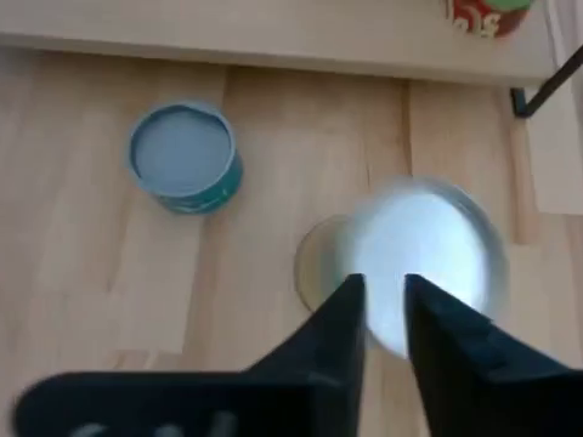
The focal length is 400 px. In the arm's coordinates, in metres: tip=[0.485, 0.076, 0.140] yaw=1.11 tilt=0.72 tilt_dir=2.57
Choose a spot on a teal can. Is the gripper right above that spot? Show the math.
Teal can: pixel (186, 165)
Spot straight below the gripper: (346, 332)
Offset right in the image: about -0.100 m
Offset up in the image: about 0.094 m
Image right, in the arm's axes = (cos(yaw), sin(yaw)) = (cos(1.11), sin(1.11)) = (0.445, 0.896)
Image up, in the arm's axes = (-sin(yaw), cos(yaw)) = (-0.896, 0.445)
Move = offset right * image right + offset up * image up = -0.100 * (0.445, 0.896) + 0.094 * (-0.896, 0.445) = (-0.129, -0.048) m
New position = tip + move = (0.485, 0.076) + (-0.129, -0.048) = (0.356, 0.028) m
Distance to move = sqrt((-0.129)^2 + (-0.048)^2) = 0.138 m
Lined up (within 0.02 m)? 0.138 >= 0.02, so no
